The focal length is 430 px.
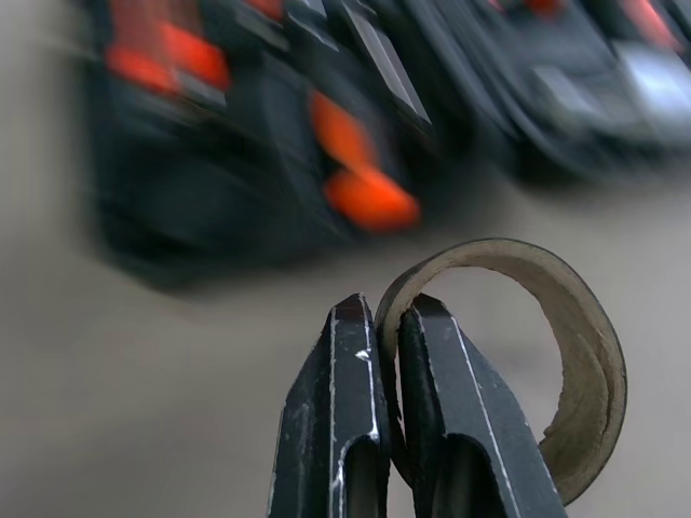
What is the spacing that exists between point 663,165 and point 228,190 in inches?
6.22

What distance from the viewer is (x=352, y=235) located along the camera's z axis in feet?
0.464

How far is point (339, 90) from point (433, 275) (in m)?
0.098

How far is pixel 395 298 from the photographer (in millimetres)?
84

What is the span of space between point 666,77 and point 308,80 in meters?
0.131

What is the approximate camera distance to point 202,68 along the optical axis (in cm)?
16.5

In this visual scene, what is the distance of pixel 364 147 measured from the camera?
14.7cm

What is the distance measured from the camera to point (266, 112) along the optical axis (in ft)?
0.488

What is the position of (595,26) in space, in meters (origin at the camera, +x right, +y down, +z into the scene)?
(0.099, -0.091, 0.165)

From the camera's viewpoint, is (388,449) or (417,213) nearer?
(388,449)

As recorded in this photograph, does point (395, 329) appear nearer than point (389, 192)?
Yes

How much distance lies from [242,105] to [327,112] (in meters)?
0.031

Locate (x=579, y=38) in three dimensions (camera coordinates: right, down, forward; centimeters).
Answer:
(9.2, -8.5, 16.3)

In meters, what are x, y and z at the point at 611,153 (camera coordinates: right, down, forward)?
(0.099, -0.039, 0.154)

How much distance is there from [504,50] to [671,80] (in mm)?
60

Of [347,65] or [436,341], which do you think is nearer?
[436,341]

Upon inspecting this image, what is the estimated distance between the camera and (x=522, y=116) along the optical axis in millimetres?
148

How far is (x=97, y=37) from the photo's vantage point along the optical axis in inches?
6.50

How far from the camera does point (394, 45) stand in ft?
0.551

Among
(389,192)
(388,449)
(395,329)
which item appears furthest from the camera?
(389,192)

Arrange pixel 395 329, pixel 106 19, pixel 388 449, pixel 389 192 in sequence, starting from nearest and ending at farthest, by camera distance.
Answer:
pixel 388 449 < pixel 395 329 < pixel 389 192 < pixel 106 19

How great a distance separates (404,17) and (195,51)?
83 mm

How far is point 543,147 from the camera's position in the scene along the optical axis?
15.0 cm
